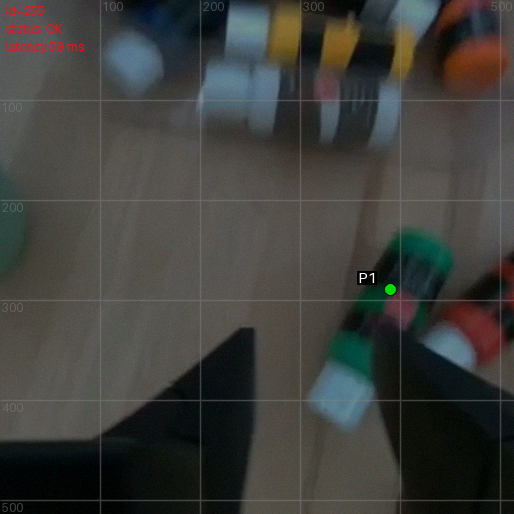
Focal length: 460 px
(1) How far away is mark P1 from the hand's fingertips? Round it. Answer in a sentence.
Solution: Right now, mark P1 is 12 cm from the gripper tips.
